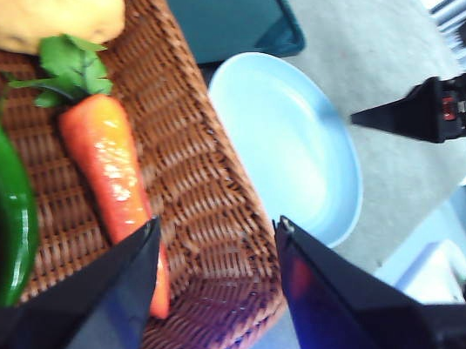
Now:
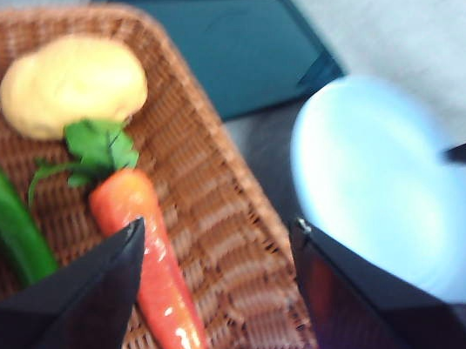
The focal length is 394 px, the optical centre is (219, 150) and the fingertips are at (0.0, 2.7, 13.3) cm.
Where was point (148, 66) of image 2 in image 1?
out of view
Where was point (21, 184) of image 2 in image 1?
out of view
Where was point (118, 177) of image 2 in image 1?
[94, 100]
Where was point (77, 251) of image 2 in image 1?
[42, 172]
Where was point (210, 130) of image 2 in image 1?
[184, 69]
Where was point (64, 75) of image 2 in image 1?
out of view
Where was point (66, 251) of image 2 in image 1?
[32, 168]
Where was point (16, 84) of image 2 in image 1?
out of view
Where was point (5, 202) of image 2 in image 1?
out of view
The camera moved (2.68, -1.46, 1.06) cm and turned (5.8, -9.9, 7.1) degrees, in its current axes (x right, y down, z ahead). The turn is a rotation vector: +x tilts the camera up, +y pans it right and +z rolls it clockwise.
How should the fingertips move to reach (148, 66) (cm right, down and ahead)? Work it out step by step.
Same point in image 1: out of view, so can't triangulate
Depth ≈ 30.8 cm
Right of the camera = (x - centre x) * depth / focal length = (148 - 219) * 30.8 / 394 = -5.6 cm
Down from the camera = (y - centre y) * depth / focal length = (66 - 150) * 30.8 / 394 = -6.6 cm
From the fingertips = (right, down, depth) - fingertips = (-5.6, -6.6, 30.8) - (0.0, 2.7, 13.3) = (-5.6, -9.3, 17.5) cm
Between the fingers? no
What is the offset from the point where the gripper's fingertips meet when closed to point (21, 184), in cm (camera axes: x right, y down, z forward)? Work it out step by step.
Same point in image 1: out of view, so can't triangulate
Depth ≈ 25.5 cm
Right of the camera = (x - centre x) * depth / focal length = (21 - 219) * 25.5 / 394 = -12.8 cm
Down from the camera = (y - centre y) * depth / focal length = (184 - 150) * 25.5 / 394 = 2.2 cm
From the fingertips = (right, down, depth) - fingertips = (-12.8, 2.2, 25.5) - (0.0, 2.7, 13.3) = (-12.8, -0.5, 12.2) cm
Between the fingers? no
